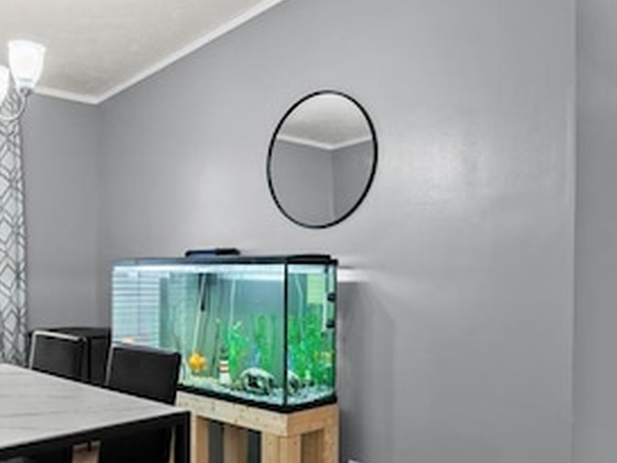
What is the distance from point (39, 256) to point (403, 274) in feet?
8.33

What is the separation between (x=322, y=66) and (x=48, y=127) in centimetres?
212

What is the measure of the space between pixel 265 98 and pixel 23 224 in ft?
5.96

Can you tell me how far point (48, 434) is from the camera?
4.88 feet

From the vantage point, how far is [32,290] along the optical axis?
3.98 metres

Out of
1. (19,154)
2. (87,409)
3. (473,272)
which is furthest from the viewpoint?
(19,154)

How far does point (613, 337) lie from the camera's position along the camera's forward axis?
8.28ft

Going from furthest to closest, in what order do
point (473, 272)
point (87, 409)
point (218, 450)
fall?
point (218, 450), point (473, 272), point (87, 409)

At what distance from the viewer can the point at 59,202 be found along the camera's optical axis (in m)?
4.17

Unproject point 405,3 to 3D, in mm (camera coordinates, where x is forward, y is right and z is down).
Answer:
(2694, 354, -883)

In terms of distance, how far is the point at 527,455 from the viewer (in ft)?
7.53

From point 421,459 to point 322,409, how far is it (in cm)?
42

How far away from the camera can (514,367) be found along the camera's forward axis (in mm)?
2335

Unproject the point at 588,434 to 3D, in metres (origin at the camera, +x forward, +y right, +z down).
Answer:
(2.34, 0.93, 0.70)

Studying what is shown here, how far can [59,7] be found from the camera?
3.08 metres

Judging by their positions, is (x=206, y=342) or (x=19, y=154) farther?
(x=19, y=154)

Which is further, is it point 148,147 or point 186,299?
point 148,147

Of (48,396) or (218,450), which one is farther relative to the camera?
(218,450)

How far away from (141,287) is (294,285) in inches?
44.6

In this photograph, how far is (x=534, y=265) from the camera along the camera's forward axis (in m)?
2.31

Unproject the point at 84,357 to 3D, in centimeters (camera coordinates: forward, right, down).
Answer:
(250, -91, 52)

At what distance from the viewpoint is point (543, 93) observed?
233 cm

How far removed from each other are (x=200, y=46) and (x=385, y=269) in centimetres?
176
